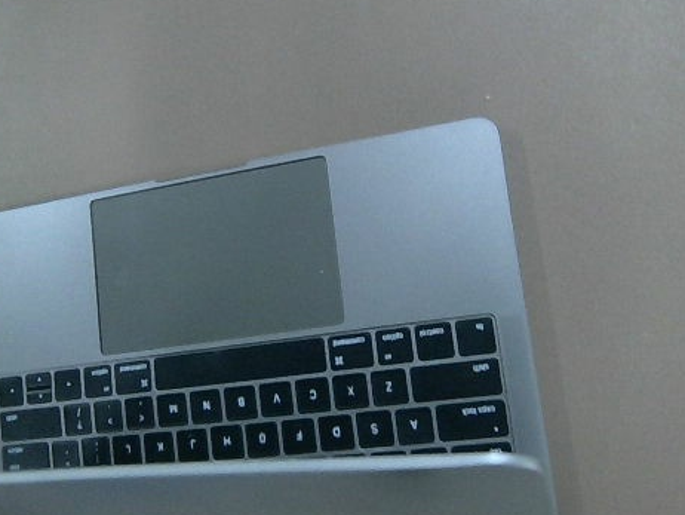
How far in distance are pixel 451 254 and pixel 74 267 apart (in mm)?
206

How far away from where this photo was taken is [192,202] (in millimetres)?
362

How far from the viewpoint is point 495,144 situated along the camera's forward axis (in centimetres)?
32.3

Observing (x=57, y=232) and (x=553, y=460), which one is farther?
(x=57, y=232)

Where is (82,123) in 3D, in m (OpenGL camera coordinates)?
(-0.150, 0.077, -0.393)

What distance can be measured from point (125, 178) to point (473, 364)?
0.215 meters

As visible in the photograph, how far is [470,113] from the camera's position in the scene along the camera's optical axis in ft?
1.097

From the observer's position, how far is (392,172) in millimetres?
335

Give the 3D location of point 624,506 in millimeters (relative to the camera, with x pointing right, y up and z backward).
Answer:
(124, -110, -302)

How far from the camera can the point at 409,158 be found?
0.333m

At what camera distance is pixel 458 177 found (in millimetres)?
326

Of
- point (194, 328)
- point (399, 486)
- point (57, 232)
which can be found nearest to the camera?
point (399, 486)

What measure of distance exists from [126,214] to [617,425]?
26.7 centimetres

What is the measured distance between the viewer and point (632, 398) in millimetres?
305

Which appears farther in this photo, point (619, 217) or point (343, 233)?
point (343, 233)

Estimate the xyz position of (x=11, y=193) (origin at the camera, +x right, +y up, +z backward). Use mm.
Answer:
(-195, 38, -402)

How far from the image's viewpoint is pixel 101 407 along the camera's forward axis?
0.363 m

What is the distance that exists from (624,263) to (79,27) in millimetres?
325

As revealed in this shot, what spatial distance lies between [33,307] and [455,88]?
25.8cm

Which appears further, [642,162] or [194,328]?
[194,328]

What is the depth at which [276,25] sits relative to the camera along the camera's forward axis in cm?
36.6

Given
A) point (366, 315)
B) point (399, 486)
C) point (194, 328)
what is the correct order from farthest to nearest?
1. point (194, 328)
2. point (366, 315)
3. point (399, 486)

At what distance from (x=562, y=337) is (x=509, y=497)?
154 mm
